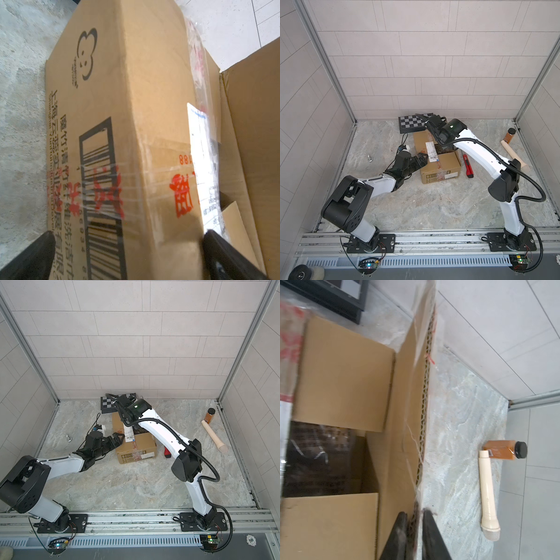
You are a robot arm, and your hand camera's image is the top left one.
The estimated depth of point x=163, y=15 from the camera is 0.114 m.
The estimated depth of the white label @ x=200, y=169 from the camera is 0.107 m.
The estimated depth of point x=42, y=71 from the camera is 0.150 m.
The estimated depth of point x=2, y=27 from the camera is 0.133 m.
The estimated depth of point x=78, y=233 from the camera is 0.088 m.
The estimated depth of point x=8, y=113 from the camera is 0.121 m.
